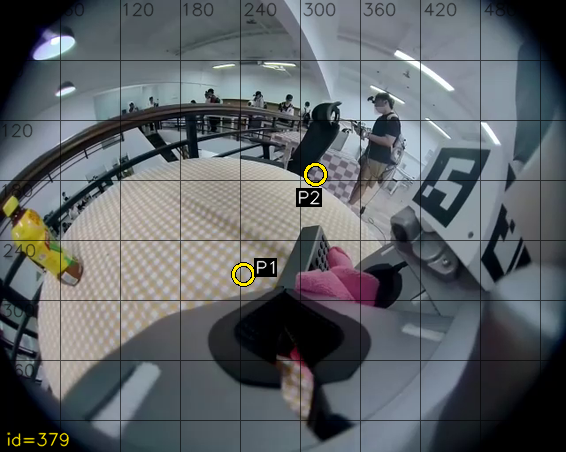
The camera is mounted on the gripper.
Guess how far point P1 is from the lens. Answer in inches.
9.3 inches

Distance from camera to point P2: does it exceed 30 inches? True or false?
true

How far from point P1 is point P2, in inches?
59.6 inches

